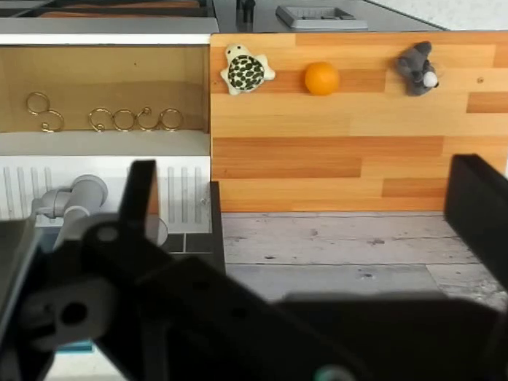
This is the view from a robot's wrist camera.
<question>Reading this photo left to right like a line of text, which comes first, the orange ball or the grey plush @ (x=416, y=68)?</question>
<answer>The orange ball</answer>
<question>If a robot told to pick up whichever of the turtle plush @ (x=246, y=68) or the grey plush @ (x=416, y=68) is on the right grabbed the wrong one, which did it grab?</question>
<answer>The turtle plush</answer>
